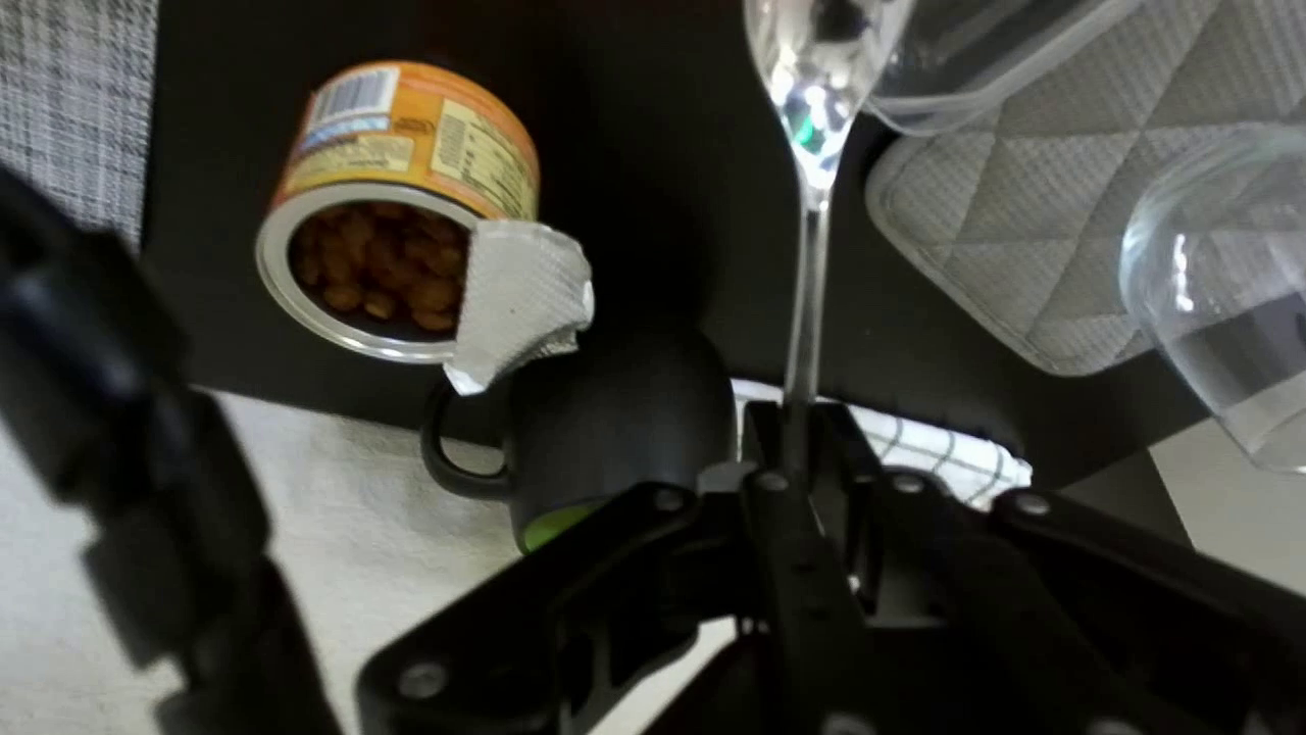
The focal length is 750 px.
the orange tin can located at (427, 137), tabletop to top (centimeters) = 6.2
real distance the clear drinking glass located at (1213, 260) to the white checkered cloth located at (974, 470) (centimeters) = 18.4
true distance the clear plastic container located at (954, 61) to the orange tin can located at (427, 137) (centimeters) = 16.4
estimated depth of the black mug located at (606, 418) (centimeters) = 28.9
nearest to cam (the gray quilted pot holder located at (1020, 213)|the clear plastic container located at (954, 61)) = clear plastic container
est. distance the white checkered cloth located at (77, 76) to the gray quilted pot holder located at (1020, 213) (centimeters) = 34.4
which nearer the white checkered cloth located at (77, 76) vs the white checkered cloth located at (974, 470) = white checkered cloth located at (77, 76)
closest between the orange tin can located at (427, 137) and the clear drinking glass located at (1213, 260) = orange tin can
